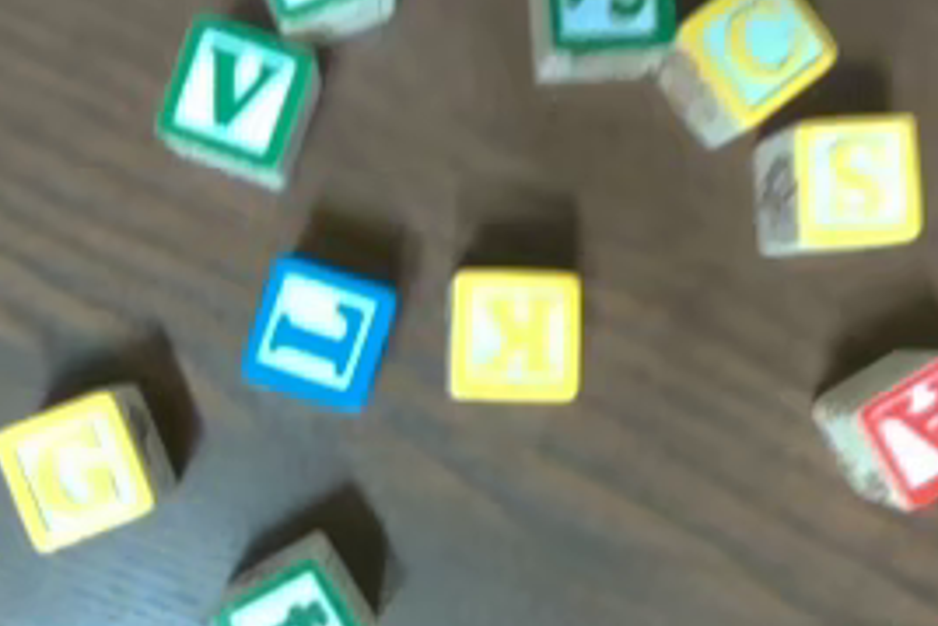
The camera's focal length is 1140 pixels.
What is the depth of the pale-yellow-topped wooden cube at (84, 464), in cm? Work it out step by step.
True size ≈ 3.1 cm
Edges: (61, 408), (111, 531)
Apparent size = √((111 − 61)² + (531 − 408)²) = 133 px
Distance from the camera = focal length × true size ÷ apparent size = 1140 × 3.1 ÷ 133 = 26.6 cm
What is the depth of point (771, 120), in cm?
30.3
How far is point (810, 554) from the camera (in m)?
0.31
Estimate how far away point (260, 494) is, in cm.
29.7
